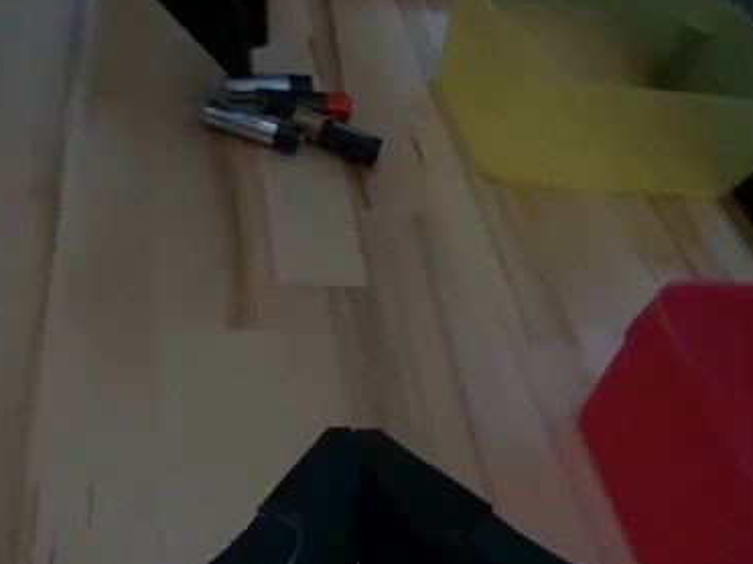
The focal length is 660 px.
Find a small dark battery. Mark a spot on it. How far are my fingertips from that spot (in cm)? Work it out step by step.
Where the fingertips would meet: pixel (350, 458), depth ~ 10.9 cm
Small dark battery: pixel (335, 136), depth ~ 33.4 cm
Ahead = object depth - fingertip depth = 33.4 - 10.9 = 22.5 cm
Right of the fingertips ~ 1.5 cm
Down from the fingertips ~ -12.5 cm
Distance = sqrt(ahead**2 + right**2 + down**2) = sqrt(22.5**2 + 1.5**2 + (-12.5)**2) = 25.8 cm
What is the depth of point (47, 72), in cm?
33.7
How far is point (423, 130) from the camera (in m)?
0.370
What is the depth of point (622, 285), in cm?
32.5
